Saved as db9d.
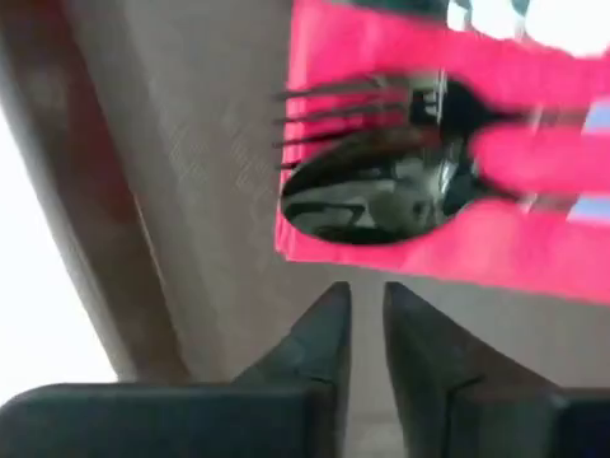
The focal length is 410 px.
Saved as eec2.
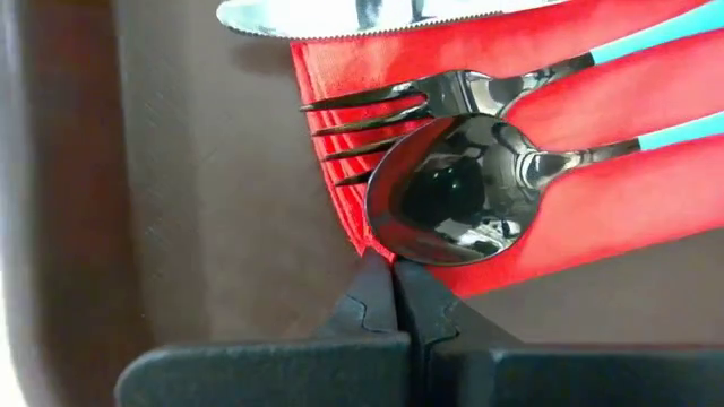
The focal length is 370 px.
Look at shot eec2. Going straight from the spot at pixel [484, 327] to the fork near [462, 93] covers 2.9 in.
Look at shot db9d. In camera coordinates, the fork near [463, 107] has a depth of 4.5 in.
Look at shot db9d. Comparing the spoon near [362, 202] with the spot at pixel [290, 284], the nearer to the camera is the spoon near [362, 202].
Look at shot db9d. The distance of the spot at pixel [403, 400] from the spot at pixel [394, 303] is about 0.8 in.
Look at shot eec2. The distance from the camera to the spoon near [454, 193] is 4.1 in.
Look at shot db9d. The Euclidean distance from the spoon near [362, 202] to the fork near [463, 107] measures 1.6 in.
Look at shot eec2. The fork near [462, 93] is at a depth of 4.4 in.
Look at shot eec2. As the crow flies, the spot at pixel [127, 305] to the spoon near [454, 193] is 4.0 in.
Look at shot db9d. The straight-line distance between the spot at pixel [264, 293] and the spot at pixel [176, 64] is 3.4 in.
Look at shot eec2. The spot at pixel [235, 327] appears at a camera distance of 4.4 in.
